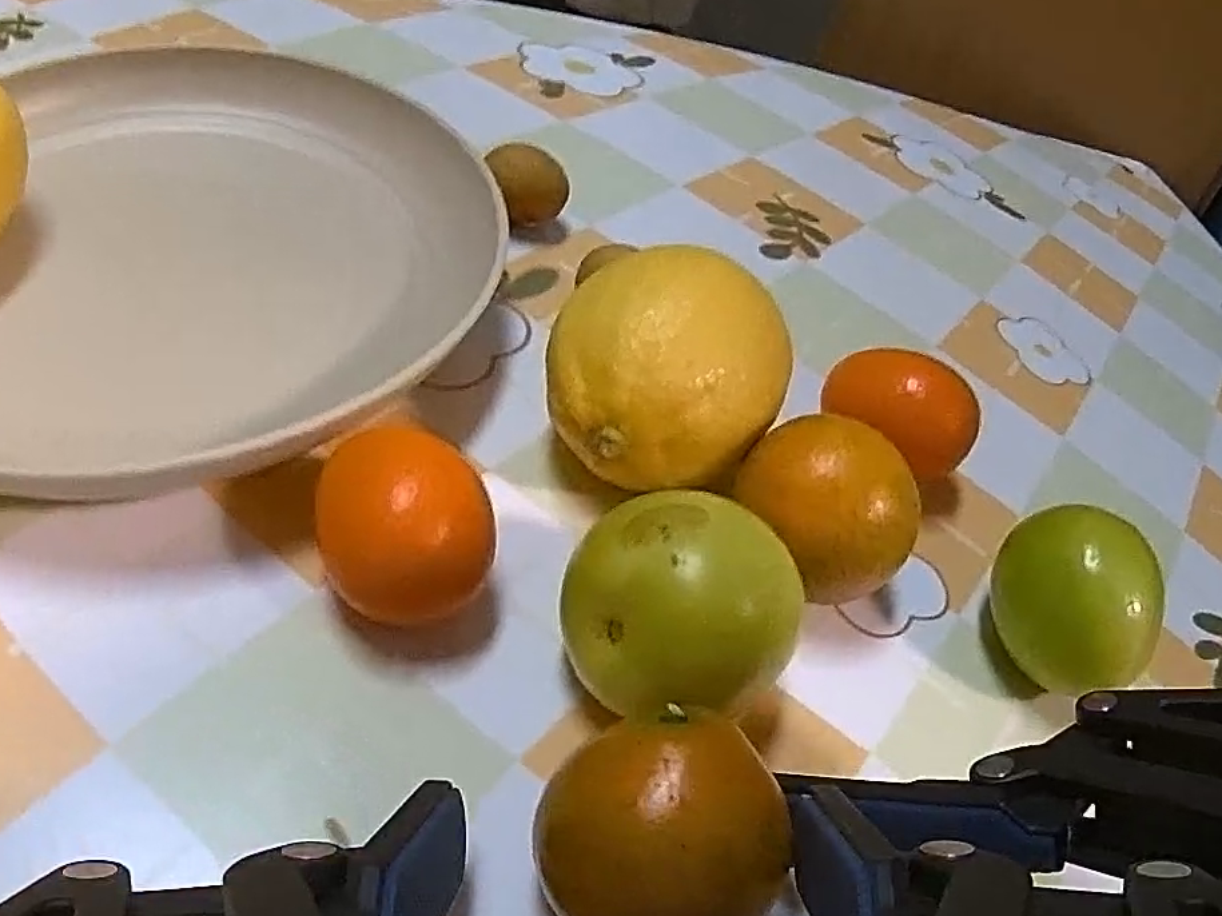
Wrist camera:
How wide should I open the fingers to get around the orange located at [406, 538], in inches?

approx. 1.4 in

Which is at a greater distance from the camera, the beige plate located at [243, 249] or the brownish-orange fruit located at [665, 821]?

the beige plate

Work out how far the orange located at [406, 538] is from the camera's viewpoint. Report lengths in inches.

approx. 7.2 in

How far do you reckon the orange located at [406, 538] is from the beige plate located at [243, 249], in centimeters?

approx. 12.5 cm

